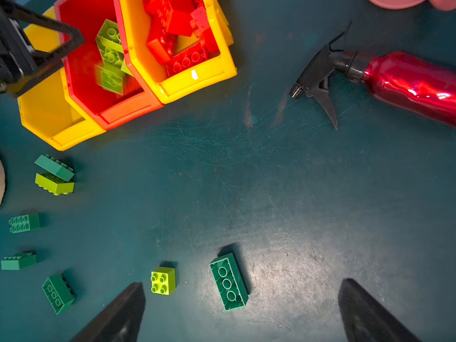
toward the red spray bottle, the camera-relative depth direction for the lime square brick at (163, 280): closer
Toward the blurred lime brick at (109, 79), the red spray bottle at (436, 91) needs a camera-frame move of 391 mm left, 71 mm up and 145 mm forward.
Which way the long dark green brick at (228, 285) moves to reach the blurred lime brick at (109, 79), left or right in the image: left.
